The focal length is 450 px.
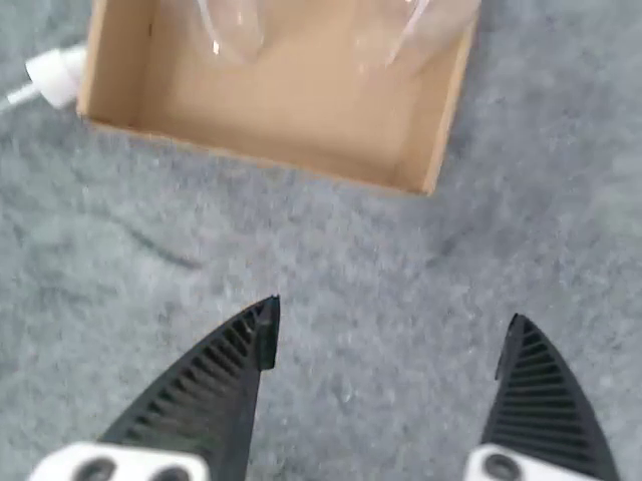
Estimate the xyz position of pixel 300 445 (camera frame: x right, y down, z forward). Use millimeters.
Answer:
(-17, 118, 262)

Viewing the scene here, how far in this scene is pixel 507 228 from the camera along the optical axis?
10.30 inches

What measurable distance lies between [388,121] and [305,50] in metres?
0.062

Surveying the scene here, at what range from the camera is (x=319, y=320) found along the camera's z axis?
0.258m

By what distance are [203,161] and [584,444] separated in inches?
8.70

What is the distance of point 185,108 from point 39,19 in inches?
3.54

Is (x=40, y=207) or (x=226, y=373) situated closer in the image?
(x=226, y=373)

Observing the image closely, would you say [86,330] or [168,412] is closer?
[168,412]

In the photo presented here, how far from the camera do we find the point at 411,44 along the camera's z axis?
0.254 m

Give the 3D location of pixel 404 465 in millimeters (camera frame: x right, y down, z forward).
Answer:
(44, 132, 267)

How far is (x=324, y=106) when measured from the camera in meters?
0.258

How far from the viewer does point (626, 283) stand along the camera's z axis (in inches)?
10.56

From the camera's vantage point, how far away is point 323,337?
0.848 ft

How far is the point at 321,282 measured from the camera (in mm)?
257

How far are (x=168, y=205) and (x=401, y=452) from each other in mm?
196

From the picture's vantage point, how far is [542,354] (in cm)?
10.7

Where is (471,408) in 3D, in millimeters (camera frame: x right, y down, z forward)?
(83, 98, 267)

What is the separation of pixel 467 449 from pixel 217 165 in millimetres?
220

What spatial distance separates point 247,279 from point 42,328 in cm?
11.6

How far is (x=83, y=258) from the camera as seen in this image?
0.826 ft

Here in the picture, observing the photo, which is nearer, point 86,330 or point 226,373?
point 226,373
